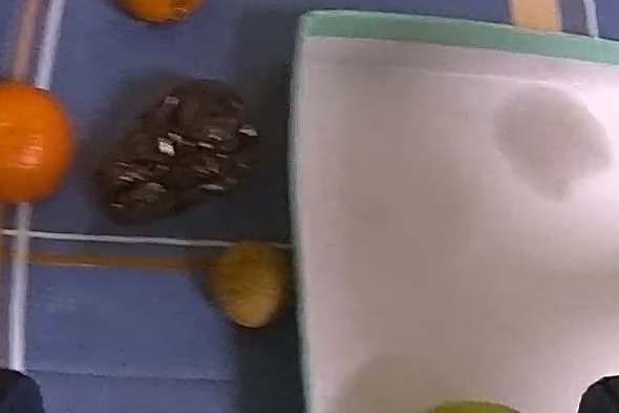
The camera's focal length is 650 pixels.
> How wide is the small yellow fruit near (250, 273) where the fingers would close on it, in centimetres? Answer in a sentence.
The true width of the small yellow fruit near (250, 273) is 2.4 centimetres.
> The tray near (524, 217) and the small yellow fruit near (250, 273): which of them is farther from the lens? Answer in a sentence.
As for the tray near (524, 217) and the small yellow fruit near (250, 273), the farther away is the tray.
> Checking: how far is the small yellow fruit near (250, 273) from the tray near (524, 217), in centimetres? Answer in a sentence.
The distance separating the small yellow fruit near (250, 273) and the tray near (524, 217) is roughly 11.1 centimetres.
